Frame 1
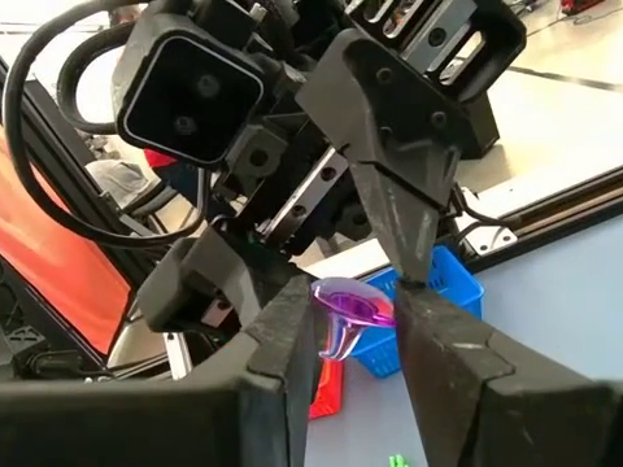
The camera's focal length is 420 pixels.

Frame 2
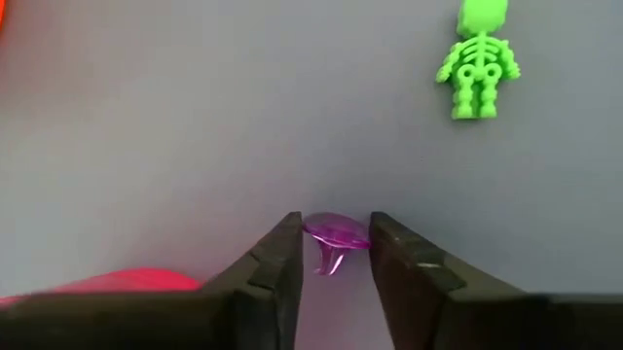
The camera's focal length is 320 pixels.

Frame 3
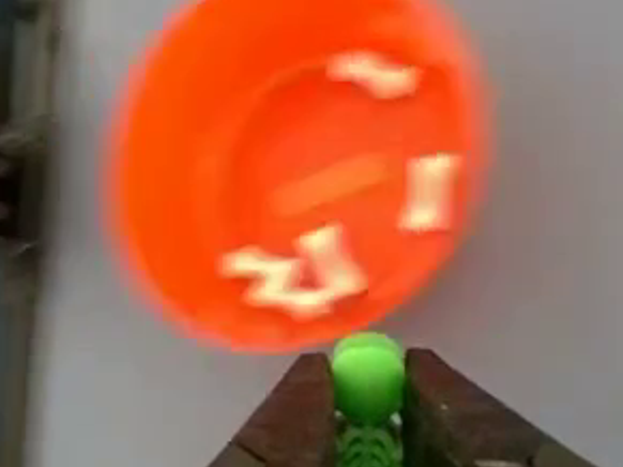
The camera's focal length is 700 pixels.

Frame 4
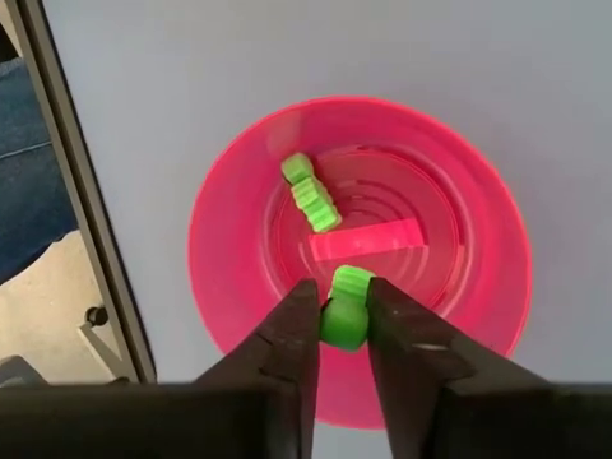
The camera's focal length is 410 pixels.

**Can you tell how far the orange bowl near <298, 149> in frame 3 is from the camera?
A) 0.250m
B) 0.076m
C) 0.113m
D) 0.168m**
A

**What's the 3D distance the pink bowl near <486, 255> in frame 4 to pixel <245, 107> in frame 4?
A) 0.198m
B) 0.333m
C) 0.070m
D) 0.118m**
D

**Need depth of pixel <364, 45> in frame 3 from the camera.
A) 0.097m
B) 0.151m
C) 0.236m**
C

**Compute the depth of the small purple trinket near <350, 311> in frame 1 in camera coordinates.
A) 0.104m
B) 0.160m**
A

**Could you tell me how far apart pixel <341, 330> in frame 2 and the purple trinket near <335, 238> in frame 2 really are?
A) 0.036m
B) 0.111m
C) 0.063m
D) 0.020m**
A

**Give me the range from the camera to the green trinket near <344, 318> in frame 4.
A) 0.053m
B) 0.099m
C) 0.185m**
B

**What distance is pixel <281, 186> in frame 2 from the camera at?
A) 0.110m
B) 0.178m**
A

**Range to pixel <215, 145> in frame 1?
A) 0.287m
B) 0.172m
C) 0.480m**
B

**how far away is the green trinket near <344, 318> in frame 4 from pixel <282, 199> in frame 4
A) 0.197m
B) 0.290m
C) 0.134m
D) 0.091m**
D

